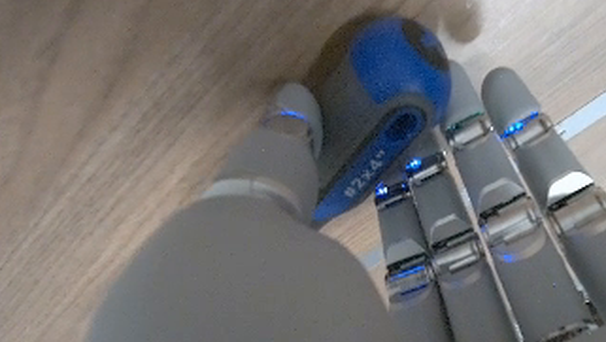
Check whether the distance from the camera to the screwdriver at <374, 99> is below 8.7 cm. no
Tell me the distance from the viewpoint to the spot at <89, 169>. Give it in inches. Its depth is about 6.5 in.
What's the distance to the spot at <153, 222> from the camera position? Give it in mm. Looks like 191 mm.
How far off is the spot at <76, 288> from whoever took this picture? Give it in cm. That's 21.7 cm.
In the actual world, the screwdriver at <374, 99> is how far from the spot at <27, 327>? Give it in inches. About 8.4 in apart.
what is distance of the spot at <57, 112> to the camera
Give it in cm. The spot at <57, 112> sits about 14.7 cm away.
